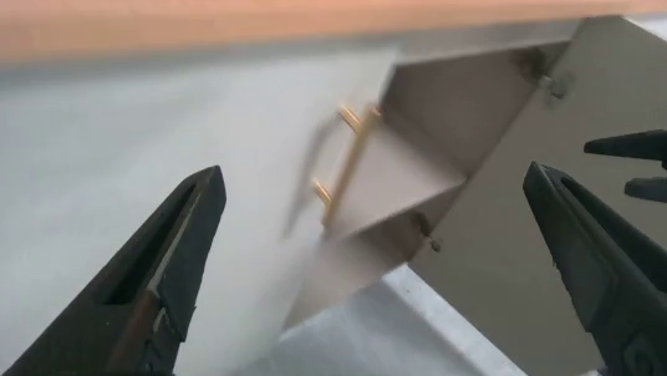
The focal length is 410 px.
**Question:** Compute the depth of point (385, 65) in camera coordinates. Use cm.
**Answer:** It's roughly 30cm from the lens.

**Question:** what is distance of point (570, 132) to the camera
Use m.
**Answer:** It's roughly 0.60m from the lens.

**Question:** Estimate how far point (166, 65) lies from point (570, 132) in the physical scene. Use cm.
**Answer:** roughly 59cm

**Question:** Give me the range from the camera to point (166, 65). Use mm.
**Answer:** Approximately 191mm.

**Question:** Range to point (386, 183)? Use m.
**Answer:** Somewhere near 0.63m.

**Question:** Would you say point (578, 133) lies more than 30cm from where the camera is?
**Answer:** Yes.

